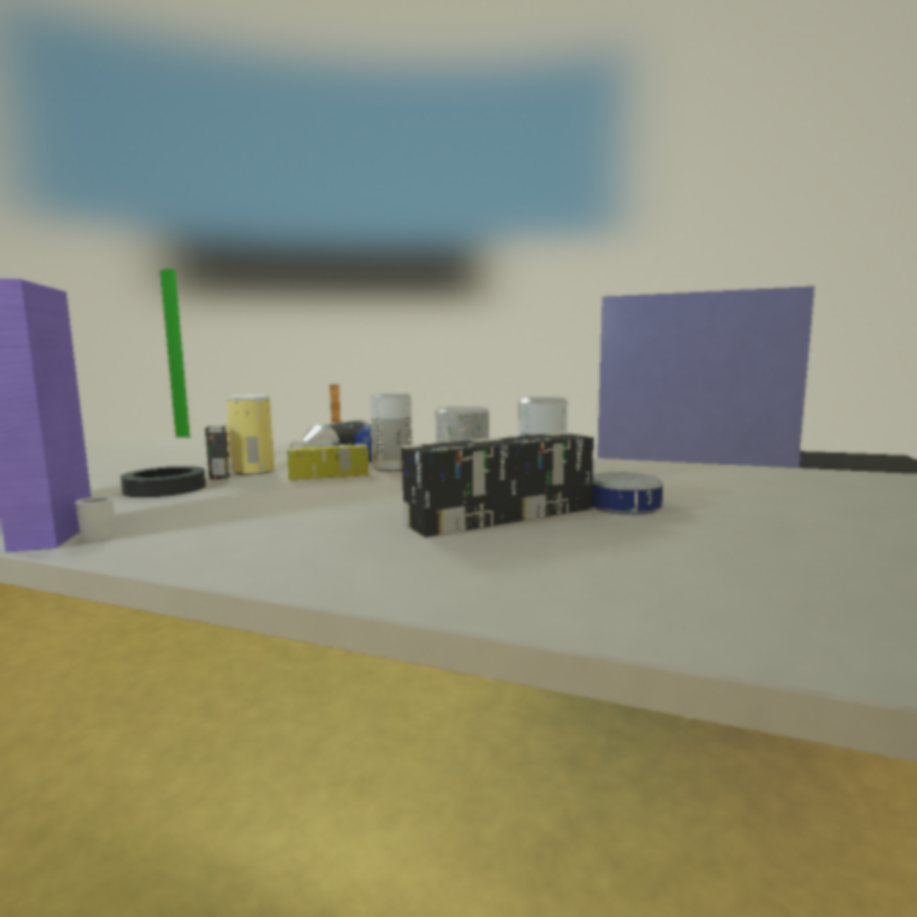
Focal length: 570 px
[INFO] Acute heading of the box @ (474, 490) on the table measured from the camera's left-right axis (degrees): 28 deg
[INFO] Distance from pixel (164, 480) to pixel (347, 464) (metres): 0.249 m
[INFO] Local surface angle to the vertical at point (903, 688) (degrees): 90 deg
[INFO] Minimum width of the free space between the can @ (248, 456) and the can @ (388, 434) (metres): 0.157 m
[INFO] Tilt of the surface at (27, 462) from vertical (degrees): 0 deg
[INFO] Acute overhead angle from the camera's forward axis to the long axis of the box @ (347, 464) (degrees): 74 deg
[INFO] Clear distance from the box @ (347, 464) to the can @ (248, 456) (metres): 0.055 m
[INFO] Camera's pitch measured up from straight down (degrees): 80 deg
